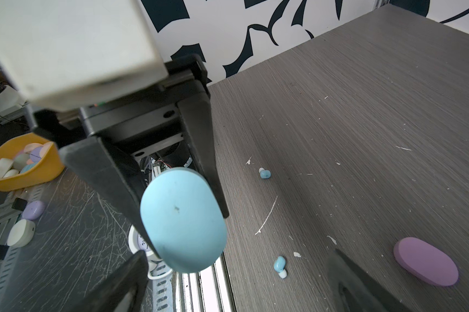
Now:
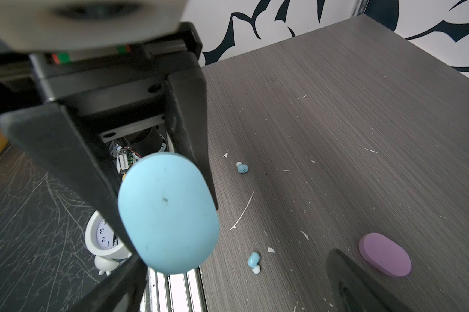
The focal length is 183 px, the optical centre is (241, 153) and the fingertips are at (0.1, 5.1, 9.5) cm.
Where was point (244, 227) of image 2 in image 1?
[269, 231]
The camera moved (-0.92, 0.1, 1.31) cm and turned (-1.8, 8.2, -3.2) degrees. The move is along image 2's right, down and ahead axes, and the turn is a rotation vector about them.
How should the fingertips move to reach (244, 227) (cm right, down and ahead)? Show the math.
Match in image 1: (269, 231)
Lens distortion: small
Without the rotation = (269, 231) rotated by (1.8, -8.2, 3.2) degrees = (238, 224)
Disparity in x = 238 − 244 = -6 px, too small to triangulate
Depth ≈ 31.4 cm
Right of the camera ≈ 0.6 cm
Down from the camera ≈ 11.7 cm
Offset = (right, down, depth) − fingertips = (0.6, 11.7, 31.4) − (0.1, 5.1, 9.5) = (0.5, 6.6, 21.9) cm
Between the fingers? no
